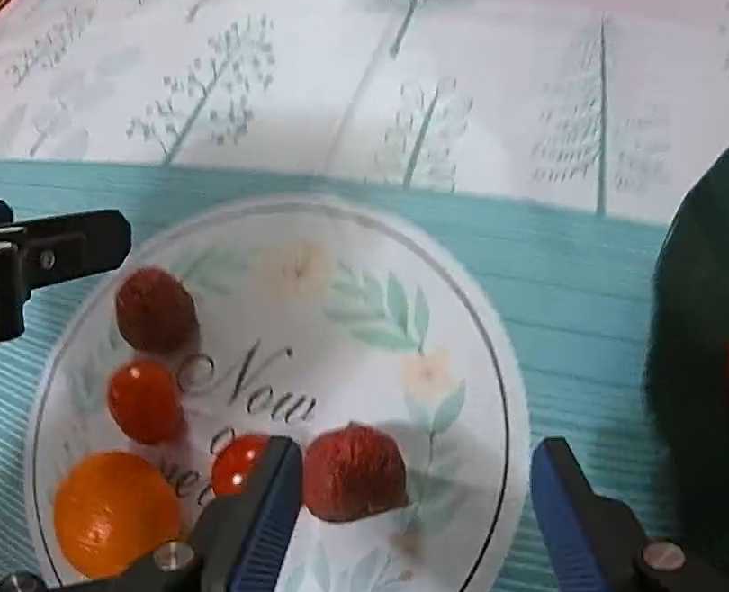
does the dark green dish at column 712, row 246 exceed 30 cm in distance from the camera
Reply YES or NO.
NO
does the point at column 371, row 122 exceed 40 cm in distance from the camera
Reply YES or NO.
NO
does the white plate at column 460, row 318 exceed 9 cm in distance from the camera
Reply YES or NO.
YES
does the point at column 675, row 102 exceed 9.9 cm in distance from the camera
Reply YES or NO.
YES
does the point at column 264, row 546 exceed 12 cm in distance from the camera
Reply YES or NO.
NO
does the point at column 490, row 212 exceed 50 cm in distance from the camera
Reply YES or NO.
NO
